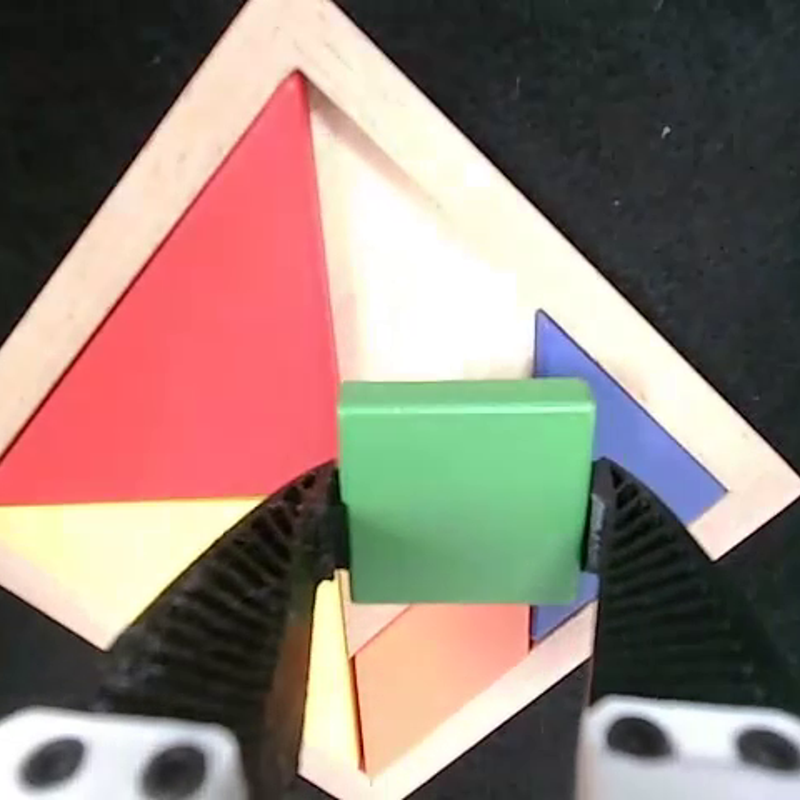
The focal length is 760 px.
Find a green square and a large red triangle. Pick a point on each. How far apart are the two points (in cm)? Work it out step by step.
Green square: at (464, 474), depth: about 11.8 cm
Large red triangle: at (200, 392), depth: about 13.7 cm
Gap across the image: about 4.8 cm
Depth gap = 13.7 - 11.8 = 1.9 cm
Total distance = sqrt(gap across the image^2 + depth gap^2) = sqrt(4.8^2 + 1.9^2) = 5.2 cm
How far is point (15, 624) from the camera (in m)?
0.158
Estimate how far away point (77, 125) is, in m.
0.123
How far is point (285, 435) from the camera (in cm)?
14.0
